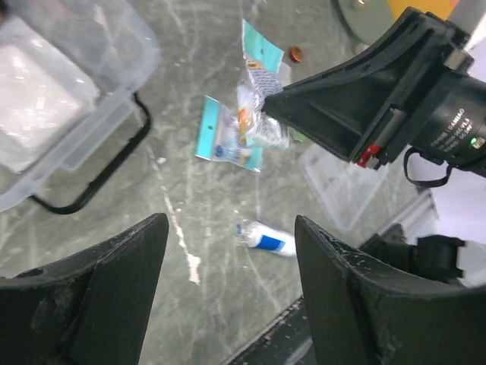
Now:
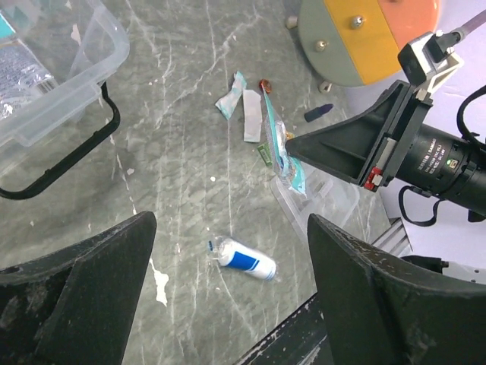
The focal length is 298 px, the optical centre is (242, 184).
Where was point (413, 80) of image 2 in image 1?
moved
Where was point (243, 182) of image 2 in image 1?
[270, 162]
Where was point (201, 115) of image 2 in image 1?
[229, 95]
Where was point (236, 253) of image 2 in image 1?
[263, 237]
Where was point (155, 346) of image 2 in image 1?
[190, 320]
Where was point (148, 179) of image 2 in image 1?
[178, 166]
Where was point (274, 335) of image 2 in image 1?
[296, 306]
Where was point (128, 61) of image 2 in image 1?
hidden
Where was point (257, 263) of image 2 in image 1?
[283, 244]
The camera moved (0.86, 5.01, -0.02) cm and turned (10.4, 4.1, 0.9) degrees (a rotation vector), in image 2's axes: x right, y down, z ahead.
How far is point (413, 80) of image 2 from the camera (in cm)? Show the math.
Same point in image 1: it moved, so can't triangulate
Depth by eye ≈ 29.2 cm
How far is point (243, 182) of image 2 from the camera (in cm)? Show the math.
Same point in image 1: (270, 162)
Lens distortion: small
With the camera's turn undone = (270, 162) rotated by (-10.4, -4.1, -0.9) degrees = (249, 216)
Disparity in y = 216 − 182 = 34 px
Pixels from centre = 216 − 184 = 32 px
Depth = (focal length × move down − pixels from centre × move ahead) / disparity = (298 × 5.01 − 32 × (-0.02)) / 34 = (1492.98 − (-0.64)) / 34 = 1493.62 / 34 = 43.9 cm
